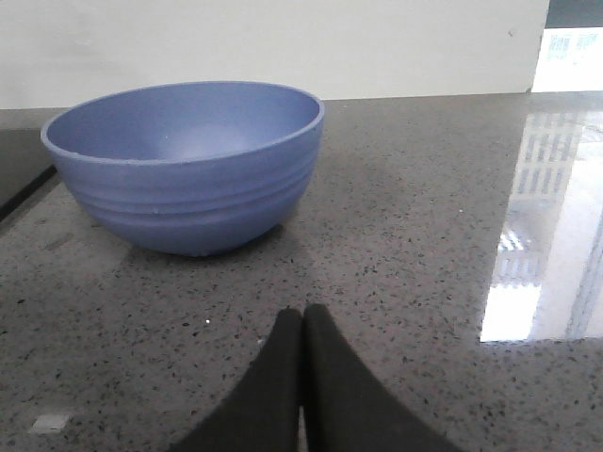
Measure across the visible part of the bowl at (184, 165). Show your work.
True span ≈ 12.2 cm
Edges: (57, 169), (313, 169)
Span in the image = 313 − 57 = 256 px
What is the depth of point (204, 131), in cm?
32.9
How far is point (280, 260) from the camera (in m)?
0.255
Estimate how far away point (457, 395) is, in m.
0.175
